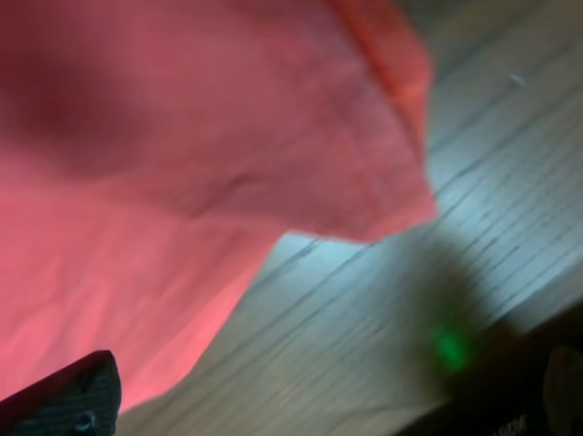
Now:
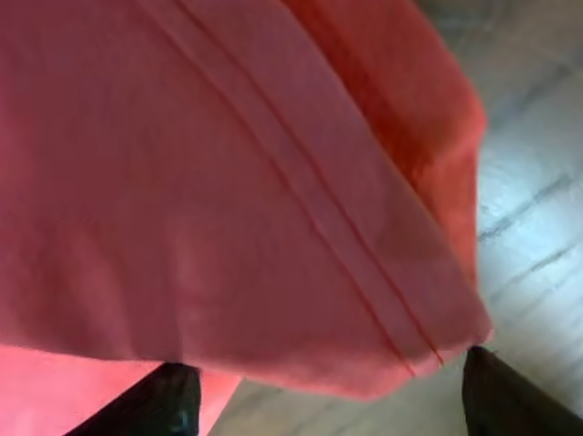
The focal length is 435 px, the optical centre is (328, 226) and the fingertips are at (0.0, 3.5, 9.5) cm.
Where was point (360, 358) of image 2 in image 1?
[359, 214]
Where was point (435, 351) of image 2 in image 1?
[404, 214]
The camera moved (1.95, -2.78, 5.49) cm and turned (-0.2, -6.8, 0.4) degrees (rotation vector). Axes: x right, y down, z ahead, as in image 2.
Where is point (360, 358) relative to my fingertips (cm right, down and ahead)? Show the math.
Match in image 1: (359, 214)
Lens distortion: small
With the camera's turn undone = (359, 214) rotated by (0.2, 6.8, -0.4) degrees = (411, 212)
Disparity in y = 212 - 358 = -146 px
Pixels from centre = 212 - 226 = -14 px
Depth = (focal length * move down - pixels from centre * move ahead) / disparity = (435 * (-2.78) - (-14) * 5.49) / (-146) = (-1209.3 - (-76.86)) / (-146) = -1132.44 / (-146) = 7.8 cm
Right of the camera = (x - centre x) * depth / focal length = (360 - 328) * 7.8 / 435 = 0.6 cm
Down from the camera = (y - centre y) * depth / focal length = (358 - 226) * 7.8 / 435 = 2.4 cm
Offset = (right, down, depth) - fingertips = (0.6, 2.4, 7.8) - (0.0, 3.5, 9.5) = (0.6, -1.1, -1.7) cm
Would closing now pinch that exact spot? maybe
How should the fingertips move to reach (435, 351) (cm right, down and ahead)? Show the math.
Match in image 1: (404, 214)
Lens distortion: small
With the camera's turn undone = (404, 214) rotated by (0.2, 6.8, -0.4) degrees = (459, 211)
Disparity in y = 211 - 351 = -140 px
Pixels from centre = 211 - 226 = -15 px
Depth = (focal length * move down - pixels from centre * move ahead) / disparity = (435 * (-2.78) - (-15) * 5.49) / (-140) = (-1209.3 - (-82.35)) / (-140) = -1126.95 / (-140) = 8.0 cm
Right of the camera = (x - centre x) * depth / focal length = (435 - 328) * 8.0 / 435 = 2.0 cm
Down from the camera = (y - centre y) * depth / focal length = (351 - 226) * 8.0 / 435 = 2.3 cm
Offset = (right, down, depth) - fingertips = (2.0, 2.3, 8.0) - (0.0, 3.5, 9.5) = (2.0, -1.2, -1.5) cm
Would closing now pinch that exact spot? maybe
